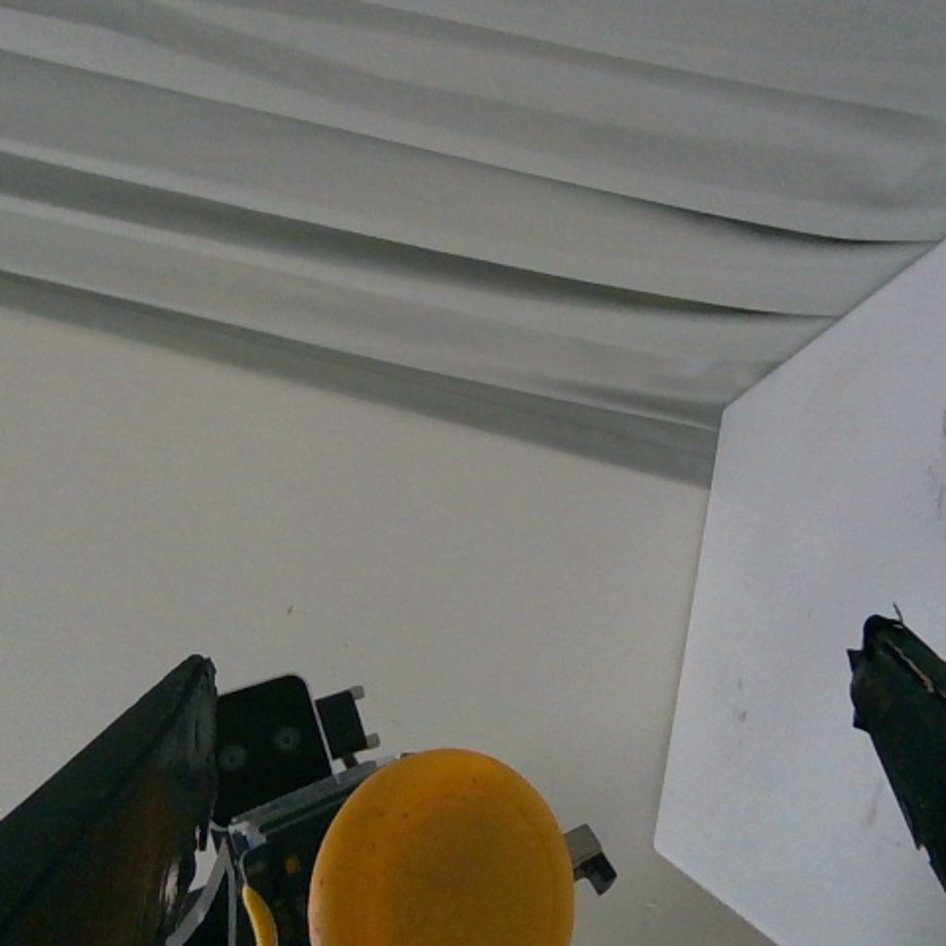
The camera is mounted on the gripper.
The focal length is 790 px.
**Compute the distance from the fingertips to the yellow button. No need to be exact. Reply in plain English.**
The yellow button lies roughly 28 mm from the fingertips.

